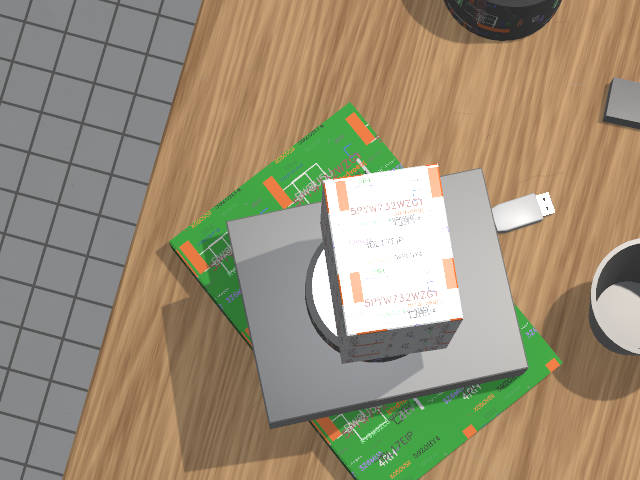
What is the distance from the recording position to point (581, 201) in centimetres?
136.5

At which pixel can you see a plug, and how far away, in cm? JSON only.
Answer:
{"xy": [522, 212], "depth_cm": 135.4}

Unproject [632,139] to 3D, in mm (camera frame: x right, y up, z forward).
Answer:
(204, 66, 1373)

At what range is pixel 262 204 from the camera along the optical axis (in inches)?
52.66

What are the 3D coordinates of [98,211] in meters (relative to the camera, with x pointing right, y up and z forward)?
(-0.228, 0.029, 2.163)

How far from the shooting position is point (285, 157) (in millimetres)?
1343

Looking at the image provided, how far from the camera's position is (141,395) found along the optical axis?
52.76 inches

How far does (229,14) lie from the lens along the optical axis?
54.49 inches

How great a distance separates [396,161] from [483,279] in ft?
0.344

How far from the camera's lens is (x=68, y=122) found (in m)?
2.178

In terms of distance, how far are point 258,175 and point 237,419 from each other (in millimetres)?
156

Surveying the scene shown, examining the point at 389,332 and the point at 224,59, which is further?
the point at 224,59

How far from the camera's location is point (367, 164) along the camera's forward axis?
1343 mm

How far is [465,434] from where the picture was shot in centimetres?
131.4

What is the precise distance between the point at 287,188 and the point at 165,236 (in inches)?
3.41

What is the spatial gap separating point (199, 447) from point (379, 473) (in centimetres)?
11.7

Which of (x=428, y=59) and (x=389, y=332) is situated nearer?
(x=389, y=332)
